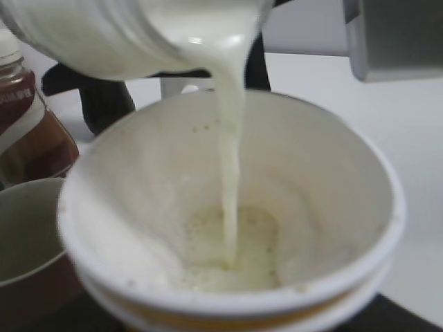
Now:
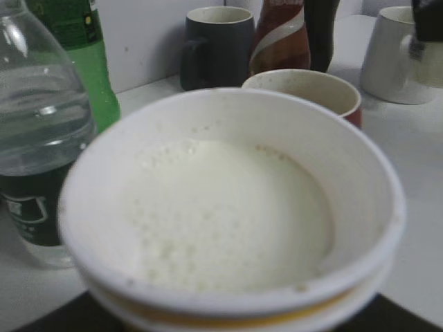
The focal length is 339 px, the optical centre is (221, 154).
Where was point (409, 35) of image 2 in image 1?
[186, 86]
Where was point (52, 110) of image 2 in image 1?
out of view
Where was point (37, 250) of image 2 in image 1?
out of view
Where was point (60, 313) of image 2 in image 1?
on the gripper
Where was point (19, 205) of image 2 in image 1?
out of view
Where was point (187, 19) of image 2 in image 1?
out of view
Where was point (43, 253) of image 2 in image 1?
out of view
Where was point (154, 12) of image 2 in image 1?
out of view
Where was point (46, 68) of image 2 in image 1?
out of view
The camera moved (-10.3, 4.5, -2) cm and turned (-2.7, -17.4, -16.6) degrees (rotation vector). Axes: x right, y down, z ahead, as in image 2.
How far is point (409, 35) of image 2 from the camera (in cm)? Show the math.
Match in image 1: (186, 86)
Lens distortion: small
With the camera's turn undone = (186, 86) rotated by (2.7, 17.4, 16.6) degrees = (313, 75)
Disparity in x = 313 - 409 = -96 px
Pixels from centre = 313 - 221 = 92 px
Depth = (focal length · move right - pixels from centre · move ahead) / disparity = (339 · (-10.3) - 92 · (-2)) / (-96) = (-3491.7 - (-184)) / (-96) = -3307.7 / (-96) = 34.5 cm
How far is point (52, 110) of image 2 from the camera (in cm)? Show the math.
Match in image 1: out of view, so can't triangulate
Depth ≈ 15.9 cm
